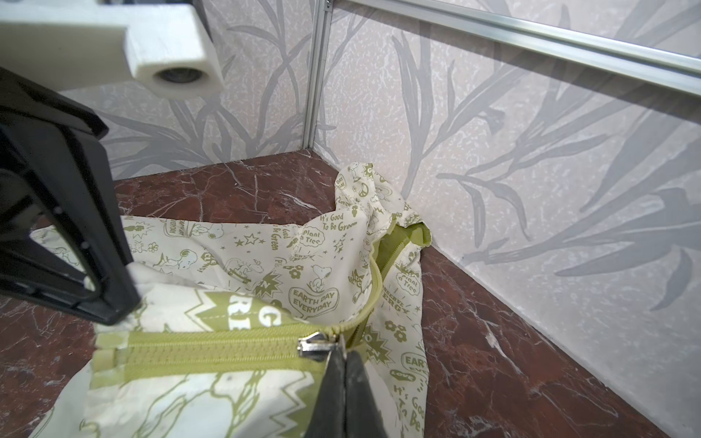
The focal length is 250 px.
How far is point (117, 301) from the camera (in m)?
0.11
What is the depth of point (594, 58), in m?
0.32
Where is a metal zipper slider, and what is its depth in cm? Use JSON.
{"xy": [315, 345], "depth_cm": 10.5}
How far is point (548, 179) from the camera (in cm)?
42.1
